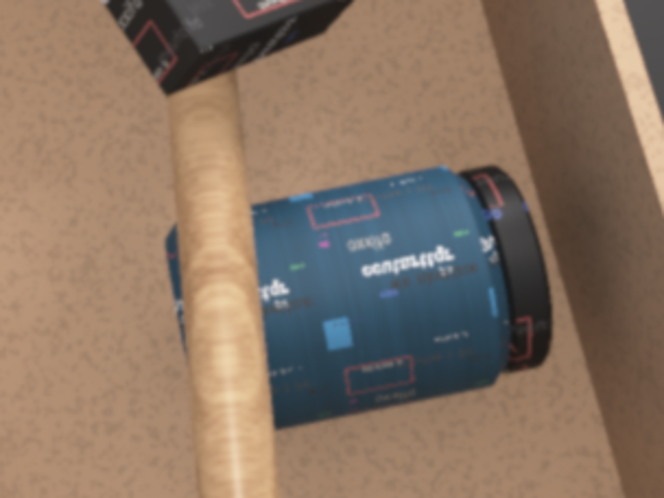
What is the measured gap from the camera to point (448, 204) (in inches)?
15.71

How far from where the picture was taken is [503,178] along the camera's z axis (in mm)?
412

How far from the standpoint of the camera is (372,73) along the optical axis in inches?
19.35

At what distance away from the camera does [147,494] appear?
0.445 m

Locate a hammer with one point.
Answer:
(232,400)

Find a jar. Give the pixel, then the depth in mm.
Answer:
[394, 291], 387 mm

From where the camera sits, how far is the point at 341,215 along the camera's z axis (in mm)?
399

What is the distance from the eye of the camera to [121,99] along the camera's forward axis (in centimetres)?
48.2

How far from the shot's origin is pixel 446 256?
1.280 feet
